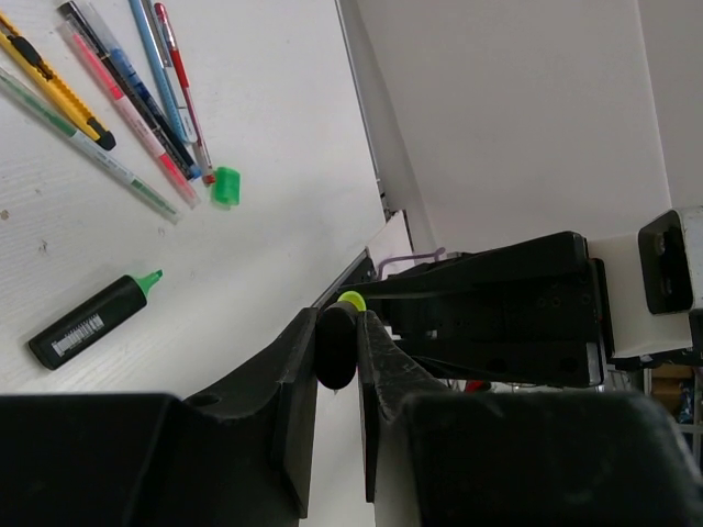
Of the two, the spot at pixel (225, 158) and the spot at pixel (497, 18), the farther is the spot at pixel (497, 18).
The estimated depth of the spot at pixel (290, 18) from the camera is fifty-five centimetres.
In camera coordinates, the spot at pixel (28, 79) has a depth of twenty-six centimetres.
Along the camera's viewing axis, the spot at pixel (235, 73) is forty-four centimetres out.
